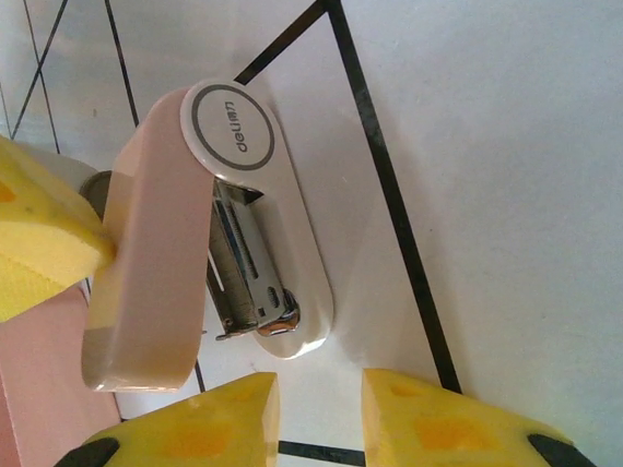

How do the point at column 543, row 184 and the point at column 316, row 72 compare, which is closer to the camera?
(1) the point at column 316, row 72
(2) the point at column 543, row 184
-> 2
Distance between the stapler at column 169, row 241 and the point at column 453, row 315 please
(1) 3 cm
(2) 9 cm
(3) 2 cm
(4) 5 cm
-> 4
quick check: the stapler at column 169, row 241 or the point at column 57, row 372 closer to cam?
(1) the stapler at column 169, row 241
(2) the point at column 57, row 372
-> 1
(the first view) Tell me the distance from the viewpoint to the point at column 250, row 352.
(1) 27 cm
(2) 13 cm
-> 2
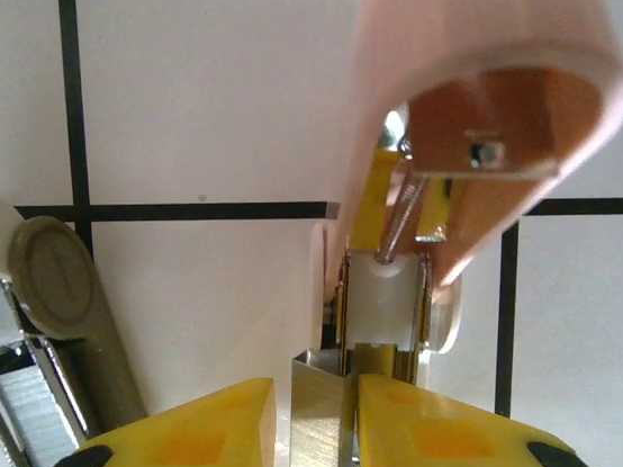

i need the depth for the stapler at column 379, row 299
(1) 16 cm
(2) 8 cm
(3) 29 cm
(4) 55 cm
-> 2
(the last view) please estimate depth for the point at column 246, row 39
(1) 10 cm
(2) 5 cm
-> 1
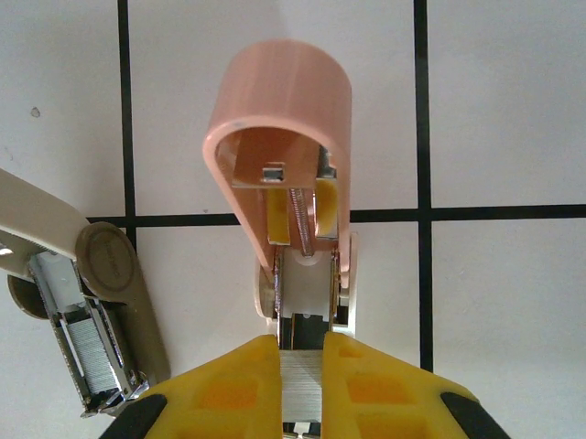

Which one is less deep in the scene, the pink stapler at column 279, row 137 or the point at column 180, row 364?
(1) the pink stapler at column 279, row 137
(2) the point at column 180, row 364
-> 1
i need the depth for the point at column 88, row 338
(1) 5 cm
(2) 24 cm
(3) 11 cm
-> 3
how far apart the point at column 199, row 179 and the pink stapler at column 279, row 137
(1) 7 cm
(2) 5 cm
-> 1
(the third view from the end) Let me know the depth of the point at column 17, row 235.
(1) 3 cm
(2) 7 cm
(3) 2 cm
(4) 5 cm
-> 2
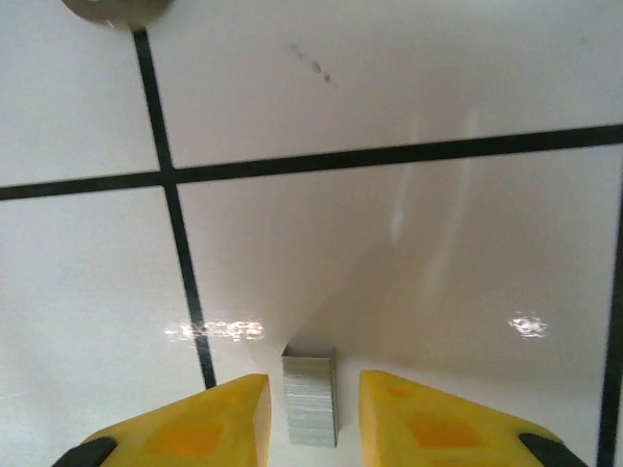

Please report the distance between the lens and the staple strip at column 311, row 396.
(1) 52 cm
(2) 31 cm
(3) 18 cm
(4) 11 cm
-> 4
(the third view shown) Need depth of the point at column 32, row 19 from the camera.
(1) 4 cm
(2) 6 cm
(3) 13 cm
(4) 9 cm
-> 3
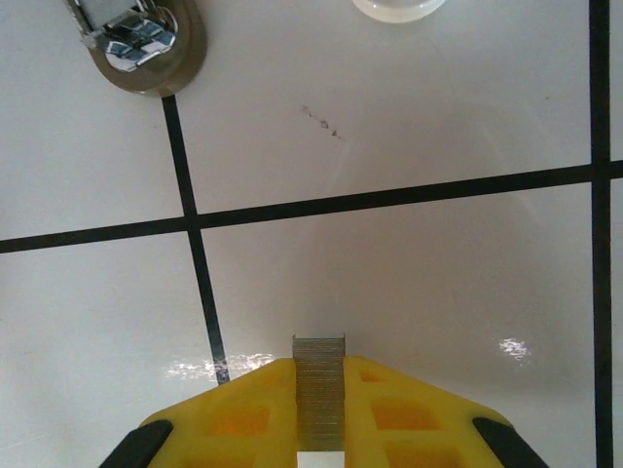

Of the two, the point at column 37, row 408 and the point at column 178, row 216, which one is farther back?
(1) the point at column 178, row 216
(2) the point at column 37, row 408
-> 2
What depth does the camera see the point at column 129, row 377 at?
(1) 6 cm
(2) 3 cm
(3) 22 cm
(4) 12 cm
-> 4
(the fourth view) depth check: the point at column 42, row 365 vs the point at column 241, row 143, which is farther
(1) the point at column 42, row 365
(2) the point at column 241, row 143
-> 1
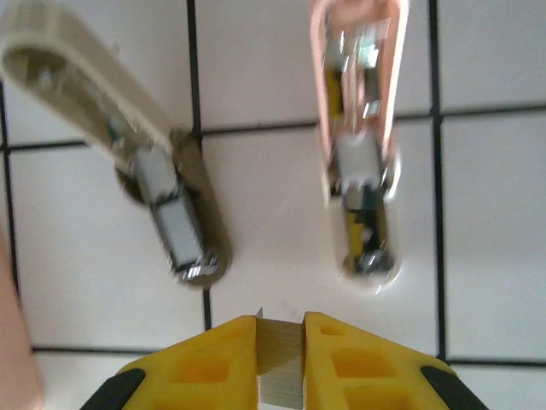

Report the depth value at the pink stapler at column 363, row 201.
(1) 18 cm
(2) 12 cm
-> 2
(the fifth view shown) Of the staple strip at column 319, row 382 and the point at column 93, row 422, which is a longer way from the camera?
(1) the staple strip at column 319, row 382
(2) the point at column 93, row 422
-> 2
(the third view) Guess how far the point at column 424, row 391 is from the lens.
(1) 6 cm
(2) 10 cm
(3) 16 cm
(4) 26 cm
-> 1
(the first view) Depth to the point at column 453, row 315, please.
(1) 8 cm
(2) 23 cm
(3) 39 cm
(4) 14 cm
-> 1
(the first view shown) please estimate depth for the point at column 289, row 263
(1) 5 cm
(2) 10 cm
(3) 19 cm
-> 2
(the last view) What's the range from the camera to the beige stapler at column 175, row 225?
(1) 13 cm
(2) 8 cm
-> 1
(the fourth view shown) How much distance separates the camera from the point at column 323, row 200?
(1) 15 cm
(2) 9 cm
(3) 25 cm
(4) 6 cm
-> 2
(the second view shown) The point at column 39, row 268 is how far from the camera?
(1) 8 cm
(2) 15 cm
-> 1
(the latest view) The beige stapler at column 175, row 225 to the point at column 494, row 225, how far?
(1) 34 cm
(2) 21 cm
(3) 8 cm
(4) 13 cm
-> 4
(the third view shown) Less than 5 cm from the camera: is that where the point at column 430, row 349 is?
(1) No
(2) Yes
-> 1
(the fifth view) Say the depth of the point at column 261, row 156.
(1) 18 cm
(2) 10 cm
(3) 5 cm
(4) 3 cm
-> 2
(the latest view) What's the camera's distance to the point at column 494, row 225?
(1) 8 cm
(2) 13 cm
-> 2
